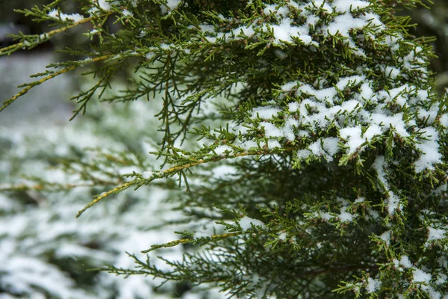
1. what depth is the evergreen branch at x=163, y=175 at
about 0.565 m
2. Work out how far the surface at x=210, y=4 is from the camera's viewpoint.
about 0.647 m
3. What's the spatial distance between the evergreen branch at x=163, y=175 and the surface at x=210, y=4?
about 0.214 m
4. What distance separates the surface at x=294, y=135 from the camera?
about 0.583 m
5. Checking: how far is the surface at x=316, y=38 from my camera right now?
about 0.616 m
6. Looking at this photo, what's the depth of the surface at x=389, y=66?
about 0.644 m
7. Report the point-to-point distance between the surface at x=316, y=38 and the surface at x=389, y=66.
about 0.096 m
